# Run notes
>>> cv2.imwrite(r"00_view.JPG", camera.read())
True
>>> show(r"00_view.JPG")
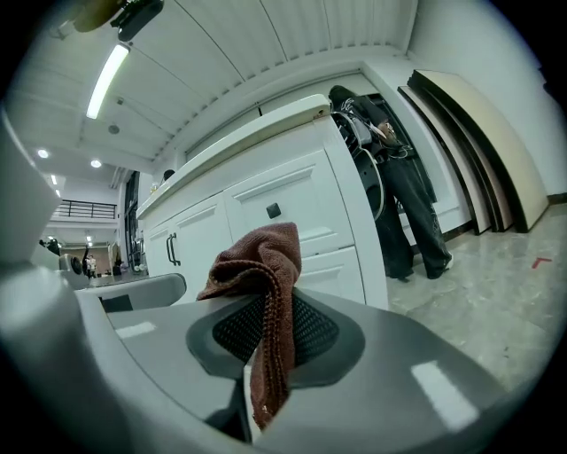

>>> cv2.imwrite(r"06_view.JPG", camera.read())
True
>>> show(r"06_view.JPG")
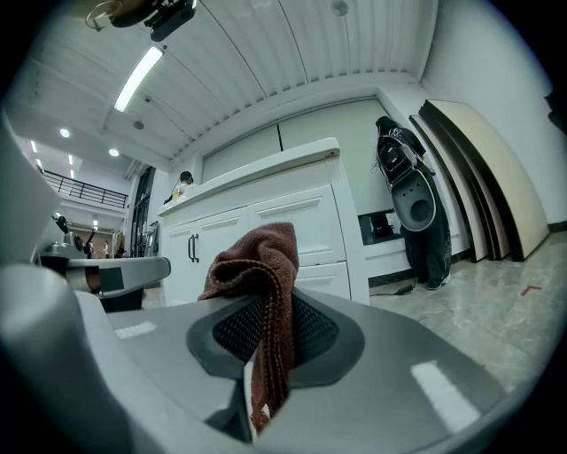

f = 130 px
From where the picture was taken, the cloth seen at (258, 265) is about 9.3 centimeters away.
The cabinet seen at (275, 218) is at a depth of 42.5 centimeters.
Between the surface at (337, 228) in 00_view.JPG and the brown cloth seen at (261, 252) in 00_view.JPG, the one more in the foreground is the brown cloth seen at (261, 252) in 00_view.JPG.
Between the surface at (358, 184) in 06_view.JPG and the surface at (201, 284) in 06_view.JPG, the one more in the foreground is the surface at (201, 284) in 06_view.JPG.
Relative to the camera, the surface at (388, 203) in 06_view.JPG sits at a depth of 120.1 centimeters.
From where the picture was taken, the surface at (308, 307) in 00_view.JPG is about 7.4 centimeters away.
